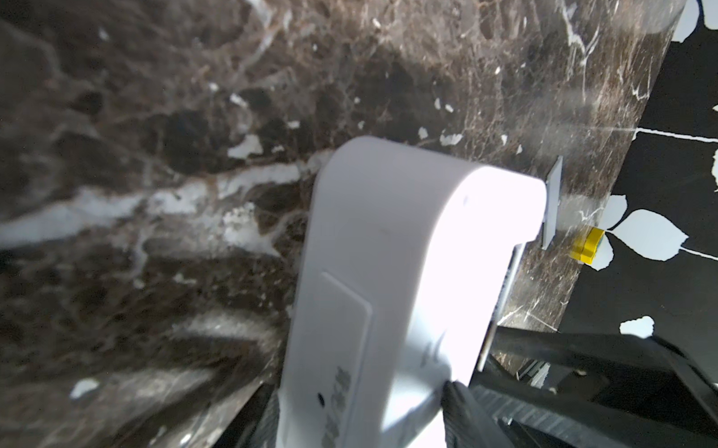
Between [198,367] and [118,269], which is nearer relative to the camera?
[118,269]

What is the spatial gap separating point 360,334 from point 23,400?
72 mm

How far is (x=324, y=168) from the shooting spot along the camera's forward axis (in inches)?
3.56

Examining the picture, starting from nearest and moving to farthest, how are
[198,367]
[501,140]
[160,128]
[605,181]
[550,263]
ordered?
[160,128]
[198,367]
[501,140]
[550,263]
[605,181]

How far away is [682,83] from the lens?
52.0 cm

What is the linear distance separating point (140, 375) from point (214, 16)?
0.271 feet

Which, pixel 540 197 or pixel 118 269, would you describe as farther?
pixel 540 197

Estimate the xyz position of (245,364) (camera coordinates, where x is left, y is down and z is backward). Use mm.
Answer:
(37, 43, -98)

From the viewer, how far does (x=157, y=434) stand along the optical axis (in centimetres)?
8.4

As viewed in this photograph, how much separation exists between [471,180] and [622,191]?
0.69 metres

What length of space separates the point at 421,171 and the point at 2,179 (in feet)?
0.26

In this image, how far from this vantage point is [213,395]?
0.09m

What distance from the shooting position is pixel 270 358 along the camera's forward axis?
0.10 m

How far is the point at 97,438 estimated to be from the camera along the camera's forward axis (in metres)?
0.07

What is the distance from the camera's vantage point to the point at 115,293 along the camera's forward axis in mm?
67

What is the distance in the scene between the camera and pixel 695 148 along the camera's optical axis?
509 mm

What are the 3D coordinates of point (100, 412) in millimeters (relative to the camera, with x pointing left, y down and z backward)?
(63, 43, -72)

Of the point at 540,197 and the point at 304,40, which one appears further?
the point at 540,197

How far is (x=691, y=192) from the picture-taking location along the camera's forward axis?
20.16 inches

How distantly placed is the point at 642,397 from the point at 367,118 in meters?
0.15

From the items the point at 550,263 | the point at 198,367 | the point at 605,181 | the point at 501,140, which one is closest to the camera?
the point at 198,367

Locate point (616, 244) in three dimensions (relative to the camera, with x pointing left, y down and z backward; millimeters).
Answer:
(-490, 36, -579)

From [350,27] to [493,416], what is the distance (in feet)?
0.43
